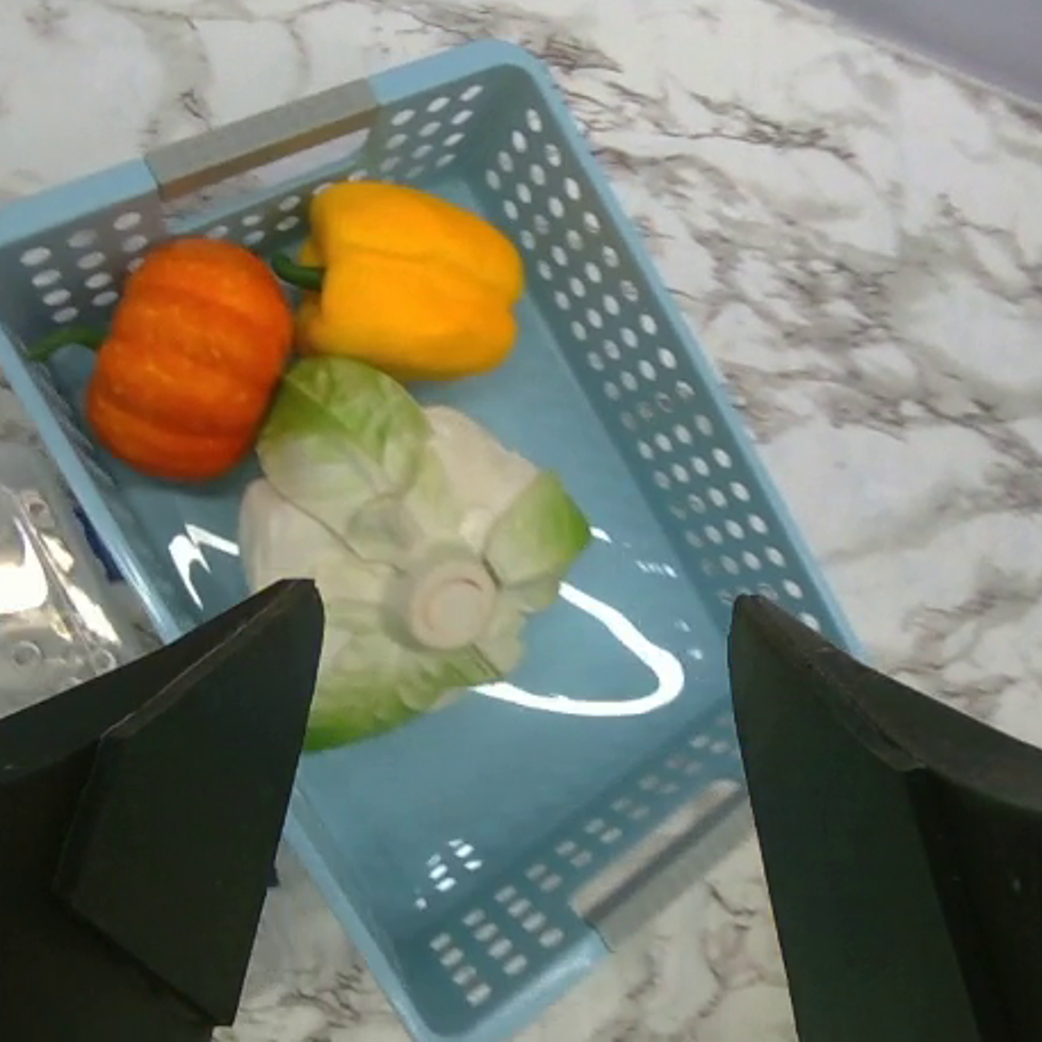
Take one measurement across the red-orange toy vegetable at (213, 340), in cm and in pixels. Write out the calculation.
True span ≈ 7.5 cm
Edges: (98, 436), (277, 288)
Span in pixels = √((277 − 98)² + (436 − 288)²) = 232 px
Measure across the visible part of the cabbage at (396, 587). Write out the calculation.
True span ≈ 10.9 cm
Edges: (243, 499), (518, 657)
Span in pixels = √((518 − 243)² + (657 − 499)²) = 317 px
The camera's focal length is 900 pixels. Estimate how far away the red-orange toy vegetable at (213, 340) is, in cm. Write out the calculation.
Depth = focal length × true span ÷ span in pixels = 900 × 7.5 ÷ 232 = 29.1 cm
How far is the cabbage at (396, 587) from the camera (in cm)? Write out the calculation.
Depth = focal length × true span ÷ span in pixels = 900 × 10.9 ÷ 317 = 30.9 cm
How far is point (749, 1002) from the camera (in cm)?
39.9
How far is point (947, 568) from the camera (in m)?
0.473
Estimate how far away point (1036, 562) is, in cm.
49.6
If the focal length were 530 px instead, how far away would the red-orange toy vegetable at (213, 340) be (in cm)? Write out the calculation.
Depth = focal length × true span ÷ span in pixels = 530 × 7.5 ÷ 232 = 17.1 cm
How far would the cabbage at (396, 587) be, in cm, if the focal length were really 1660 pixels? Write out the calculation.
Depth = focal length × true span ÷ span in pixels = 1660 × 10.9 ÷ 317 = 57.1 cm
